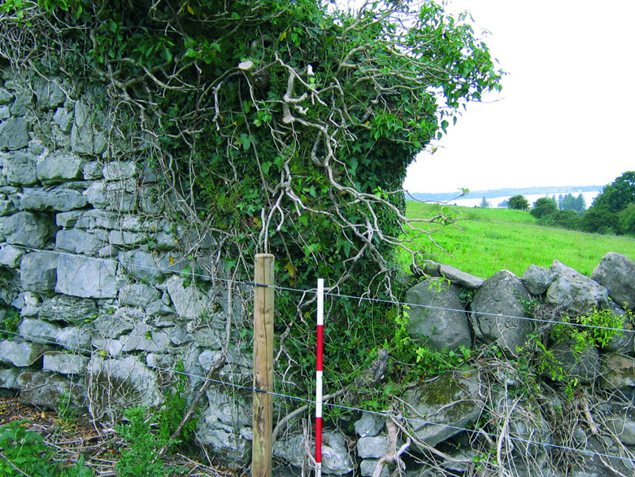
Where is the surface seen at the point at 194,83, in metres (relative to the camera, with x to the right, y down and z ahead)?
(-0.97, -1.23, 4.04)

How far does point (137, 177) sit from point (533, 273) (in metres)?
3.36

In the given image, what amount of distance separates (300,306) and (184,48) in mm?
2144

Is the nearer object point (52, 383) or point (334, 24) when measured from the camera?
point (334, 24)

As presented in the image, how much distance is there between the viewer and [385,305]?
4113 mm

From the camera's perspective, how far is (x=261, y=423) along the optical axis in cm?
348

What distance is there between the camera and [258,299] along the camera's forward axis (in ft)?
11.2

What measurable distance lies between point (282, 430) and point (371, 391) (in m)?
0.74

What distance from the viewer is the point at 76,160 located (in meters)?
4.59

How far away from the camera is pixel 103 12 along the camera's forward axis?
3.93m

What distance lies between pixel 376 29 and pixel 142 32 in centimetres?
192

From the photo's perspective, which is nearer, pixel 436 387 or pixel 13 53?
pixel 436 387

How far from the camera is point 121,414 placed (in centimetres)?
446

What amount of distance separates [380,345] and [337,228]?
1005mm

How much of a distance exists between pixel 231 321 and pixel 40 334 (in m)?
2.15

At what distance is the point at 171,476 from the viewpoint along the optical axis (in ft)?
12.4

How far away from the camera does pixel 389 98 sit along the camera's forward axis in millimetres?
4052

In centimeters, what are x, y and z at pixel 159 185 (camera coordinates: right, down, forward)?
(-130, -44, 426)

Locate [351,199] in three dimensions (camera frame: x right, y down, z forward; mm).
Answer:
(269, -301, 3895)

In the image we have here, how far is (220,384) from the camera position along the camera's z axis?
4098 millimetres

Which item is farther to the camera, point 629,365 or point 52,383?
point 52,383
